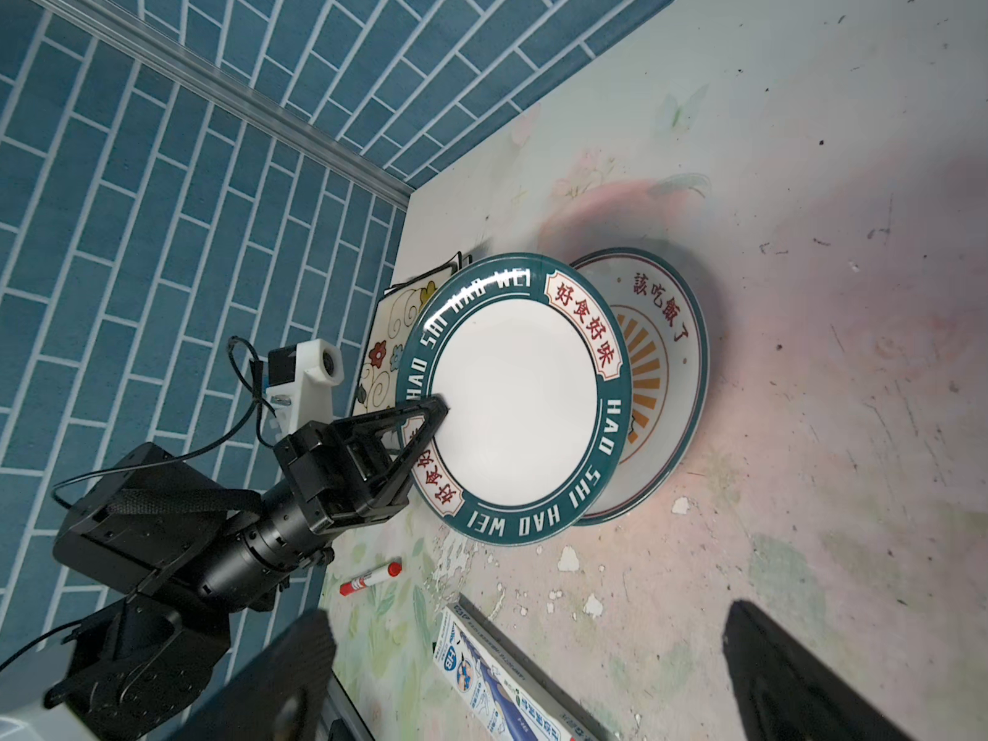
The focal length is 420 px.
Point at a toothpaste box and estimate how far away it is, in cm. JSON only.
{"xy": [506, 698], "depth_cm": 31.8}
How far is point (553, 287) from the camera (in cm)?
25.9
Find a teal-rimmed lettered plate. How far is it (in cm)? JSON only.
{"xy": [514, 346], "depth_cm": 28.1}
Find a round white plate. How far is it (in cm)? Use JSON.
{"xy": [637, 281], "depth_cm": 33.0}
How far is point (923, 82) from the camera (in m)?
0.22
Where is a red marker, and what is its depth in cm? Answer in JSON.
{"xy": [386, 572], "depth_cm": 50.4}
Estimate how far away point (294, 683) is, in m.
0.08
